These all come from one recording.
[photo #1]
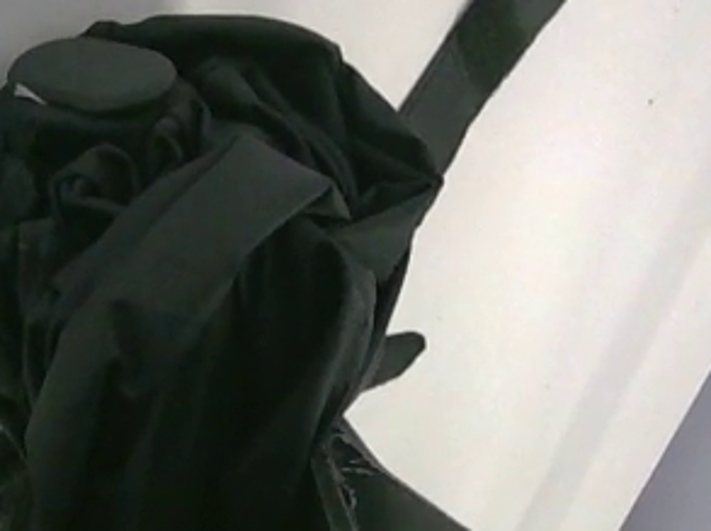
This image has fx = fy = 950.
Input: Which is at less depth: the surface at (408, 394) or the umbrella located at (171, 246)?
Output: The umbrella located at (171, 246)
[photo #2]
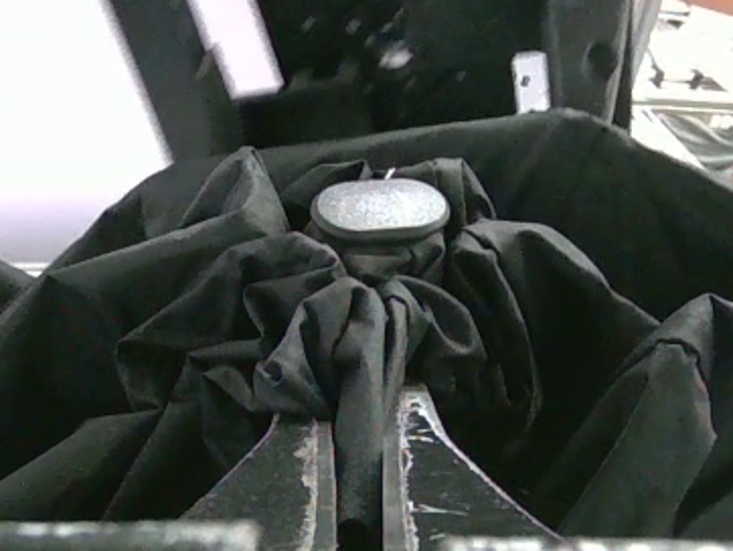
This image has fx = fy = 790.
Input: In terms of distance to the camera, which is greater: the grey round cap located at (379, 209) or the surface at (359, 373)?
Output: The grey round cap located at (379, 209)
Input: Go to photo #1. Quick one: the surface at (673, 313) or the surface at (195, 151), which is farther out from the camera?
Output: The surface at (673, 313)
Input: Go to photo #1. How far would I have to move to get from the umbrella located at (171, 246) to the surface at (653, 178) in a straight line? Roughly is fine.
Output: Approx. 30cm
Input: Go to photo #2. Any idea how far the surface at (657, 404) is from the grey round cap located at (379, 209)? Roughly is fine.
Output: Approx. 6cm
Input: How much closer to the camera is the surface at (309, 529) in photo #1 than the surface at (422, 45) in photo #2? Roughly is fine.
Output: 13cm
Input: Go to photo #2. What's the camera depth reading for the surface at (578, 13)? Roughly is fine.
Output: Approx. 21cm
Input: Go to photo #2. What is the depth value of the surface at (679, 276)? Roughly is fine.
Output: Approx. 18cm
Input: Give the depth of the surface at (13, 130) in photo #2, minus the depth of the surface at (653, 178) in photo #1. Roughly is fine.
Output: 45cm
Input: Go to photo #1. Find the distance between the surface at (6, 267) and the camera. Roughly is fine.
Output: Approx. 11cm
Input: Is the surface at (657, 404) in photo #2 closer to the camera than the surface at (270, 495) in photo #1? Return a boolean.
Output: False
